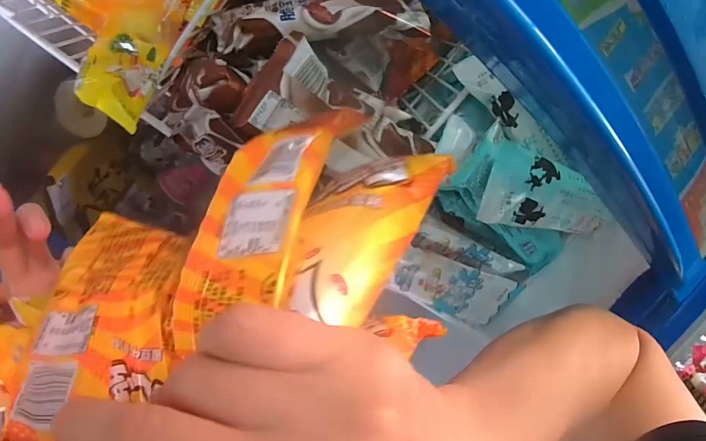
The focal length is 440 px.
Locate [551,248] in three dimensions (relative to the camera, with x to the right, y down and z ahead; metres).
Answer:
(0.211, 0.034, 0.433)

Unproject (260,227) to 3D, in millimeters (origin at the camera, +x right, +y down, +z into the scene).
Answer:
(-34, 3, 157)

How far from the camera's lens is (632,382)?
214 mm

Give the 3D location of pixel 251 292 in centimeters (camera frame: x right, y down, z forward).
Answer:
(-3.4, 2.5, 14.4)

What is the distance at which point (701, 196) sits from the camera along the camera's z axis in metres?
0.249

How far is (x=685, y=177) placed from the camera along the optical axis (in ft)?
0.756

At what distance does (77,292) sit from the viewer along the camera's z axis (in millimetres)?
165

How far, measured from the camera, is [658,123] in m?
0.204

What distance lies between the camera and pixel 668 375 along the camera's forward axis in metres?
0.213

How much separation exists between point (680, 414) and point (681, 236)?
5.51 inches

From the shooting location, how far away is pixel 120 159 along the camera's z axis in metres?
0.658

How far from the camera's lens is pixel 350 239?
152mm

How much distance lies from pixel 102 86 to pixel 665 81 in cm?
38.3

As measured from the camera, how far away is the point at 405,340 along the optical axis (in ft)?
0.550
